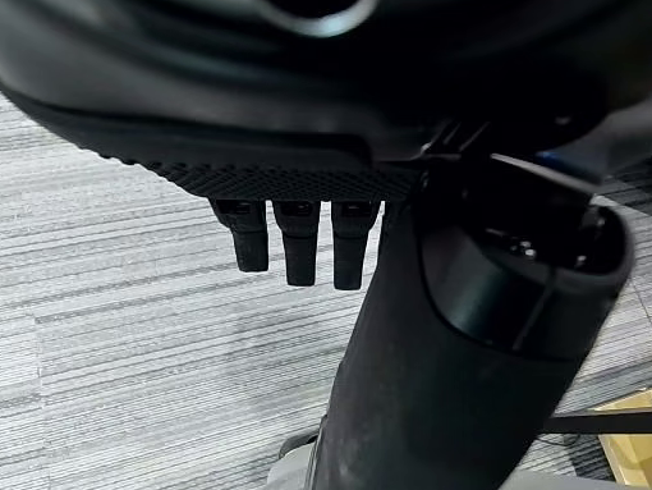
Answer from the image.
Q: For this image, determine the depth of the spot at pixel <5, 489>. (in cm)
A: 47.6 cm.
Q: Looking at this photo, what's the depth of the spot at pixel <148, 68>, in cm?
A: 5.0 cm.
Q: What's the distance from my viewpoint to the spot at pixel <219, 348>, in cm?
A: 56.5 cm.
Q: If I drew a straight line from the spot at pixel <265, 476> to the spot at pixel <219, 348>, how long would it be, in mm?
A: 185 mm.
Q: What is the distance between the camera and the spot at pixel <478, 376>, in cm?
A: 5.2 cm.
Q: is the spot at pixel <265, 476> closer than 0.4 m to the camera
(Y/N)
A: N.
